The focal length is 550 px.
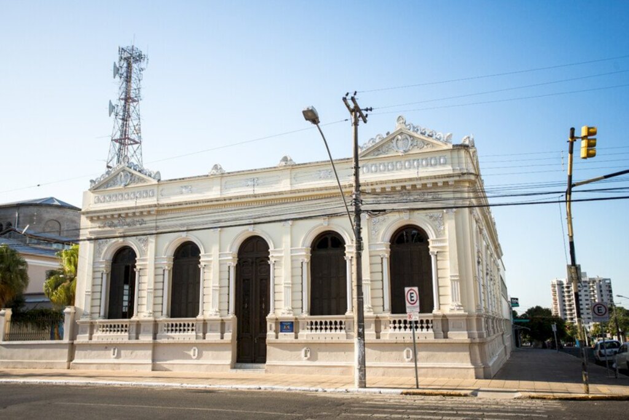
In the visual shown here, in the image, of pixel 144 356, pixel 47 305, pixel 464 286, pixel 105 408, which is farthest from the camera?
pixel 47 305

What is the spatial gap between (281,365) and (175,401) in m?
7.75

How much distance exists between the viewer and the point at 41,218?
50969 mm

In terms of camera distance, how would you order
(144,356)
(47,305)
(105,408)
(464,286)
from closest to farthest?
(105,408)
(464,286)
(144,356)
(47,305)

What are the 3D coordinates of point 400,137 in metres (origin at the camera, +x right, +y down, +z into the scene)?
(3.42, -2.87, 21.81)

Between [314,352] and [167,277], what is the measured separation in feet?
25.4

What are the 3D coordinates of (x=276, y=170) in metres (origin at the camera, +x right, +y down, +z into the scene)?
(-1.62, -1.71, 23.64)

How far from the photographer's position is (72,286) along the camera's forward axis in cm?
2912

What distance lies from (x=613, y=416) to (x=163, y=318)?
17.9 meters

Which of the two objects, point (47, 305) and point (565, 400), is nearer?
point (565, 400)

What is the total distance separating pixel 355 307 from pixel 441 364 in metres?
4.30

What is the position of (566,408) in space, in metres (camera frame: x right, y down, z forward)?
(5.86, 4.61, 12.80)

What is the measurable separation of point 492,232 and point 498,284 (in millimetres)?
7136

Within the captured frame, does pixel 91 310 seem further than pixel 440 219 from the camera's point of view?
Yes

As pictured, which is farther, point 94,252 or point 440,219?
point 94,252

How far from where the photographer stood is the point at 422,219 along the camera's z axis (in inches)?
821

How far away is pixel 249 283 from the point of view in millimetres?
23703

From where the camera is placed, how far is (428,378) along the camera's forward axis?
19203 millimetres

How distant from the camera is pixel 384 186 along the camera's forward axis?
2142 centimetres

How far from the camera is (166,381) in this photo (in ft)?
64.7

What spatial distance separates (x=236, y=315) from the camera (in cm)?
2350

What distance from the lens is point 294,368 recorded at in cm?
2139

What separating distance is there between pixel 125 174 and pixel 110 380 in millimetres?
10401
